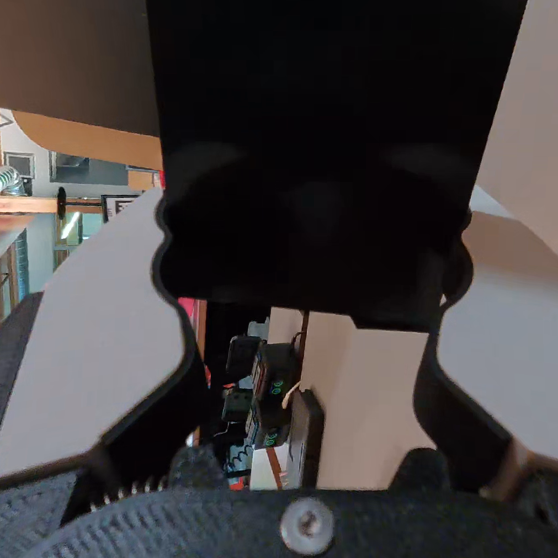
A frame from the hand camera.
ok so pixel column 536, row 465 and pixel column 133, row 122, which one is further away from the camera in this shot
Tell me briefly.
Farther: pixel column 133, row 122
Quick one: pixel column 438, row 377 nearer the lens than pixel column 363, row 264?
Yes
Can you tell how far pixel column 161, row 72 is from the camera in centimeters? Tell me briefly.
Roughly 9.0cm from the viewpoint.
